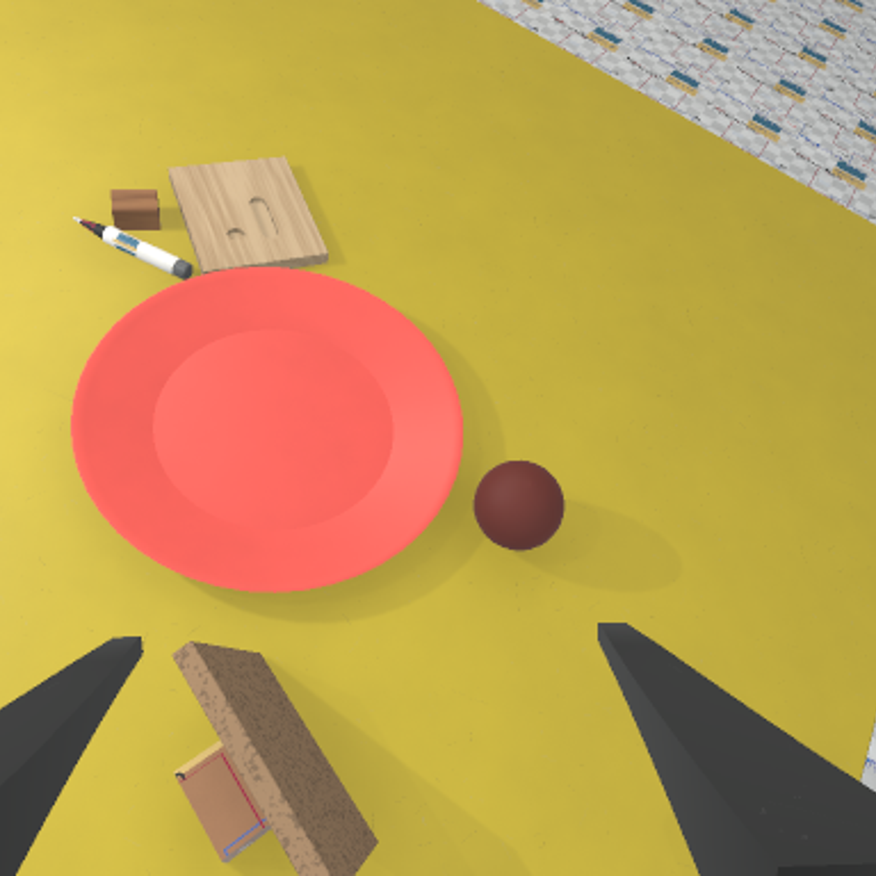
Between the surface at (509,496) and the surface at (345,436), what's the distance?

12 centimetres

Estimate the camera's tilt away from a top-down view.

34 deg

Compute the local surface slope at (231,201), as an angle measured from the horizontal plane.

0 deg

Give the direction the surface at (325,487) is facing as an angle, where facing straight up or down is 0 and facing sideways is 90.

0 deg

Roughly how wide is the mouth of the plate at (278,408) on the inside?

24 centimetres

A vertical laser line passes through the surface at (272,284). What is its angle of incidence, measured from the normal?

22 deg

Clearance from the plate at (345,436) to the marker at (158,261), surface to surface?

2 centimetres

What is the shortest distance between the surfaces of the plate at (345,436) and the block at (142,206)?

7 centimetres

